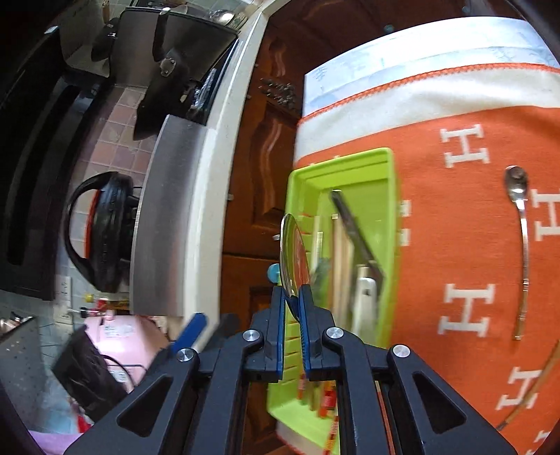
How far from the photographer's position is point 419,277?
164mm

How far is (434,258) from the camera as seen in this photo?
0.157 metres

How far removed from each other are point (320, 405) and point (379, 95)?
1.264 feet

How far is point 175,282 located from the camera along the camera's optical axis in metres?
0.299

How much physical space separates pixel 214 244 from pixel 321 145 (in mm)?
205

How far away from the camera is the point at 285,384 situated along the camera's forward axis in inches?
8.56

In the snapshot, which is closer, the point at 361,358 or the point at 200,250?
the point at 361,358

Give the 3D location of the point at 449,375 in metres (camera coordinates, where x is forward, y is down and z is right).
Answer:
(0.121, 0.118, 0.141)

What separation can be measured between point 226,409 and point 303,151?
30.9 cm

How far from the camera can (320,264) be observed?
0.786 ft

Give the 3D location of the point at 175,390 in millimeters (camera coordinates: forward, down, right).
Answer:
(48, 47, -36)

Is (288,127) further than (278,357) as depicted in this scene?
Yes

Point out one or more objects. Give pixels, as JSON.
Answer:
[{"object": "slim teaspoon", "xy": [517, 183]}, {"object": "metal spoon", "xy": [293, 256]}]

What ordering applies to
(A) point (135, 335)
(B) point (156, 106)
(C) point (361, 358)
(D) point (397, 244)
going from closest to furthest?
(C) point (361, 358)
(D) point (397, 244)
(A) point (135, 335)
(B) point (156, 106)

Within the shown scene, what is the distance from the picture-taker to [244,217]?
36.4cm

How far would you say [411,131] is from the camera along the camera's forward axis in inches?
7.07

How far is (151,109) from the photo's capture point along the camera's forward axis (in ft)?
1.362

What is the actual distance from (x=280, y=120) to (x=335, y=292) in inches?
16.48
